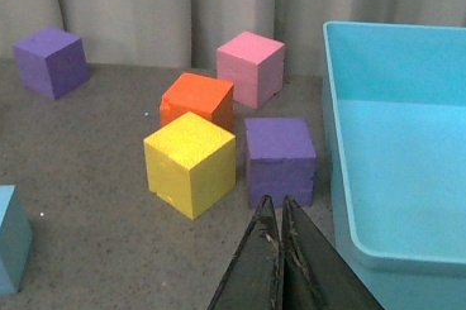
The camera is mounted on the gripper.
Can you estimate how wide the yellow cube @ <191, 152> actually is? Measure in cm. Best guess: 9 cm.
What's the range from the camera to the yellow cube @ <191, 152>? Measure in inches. Approximately 17 in.
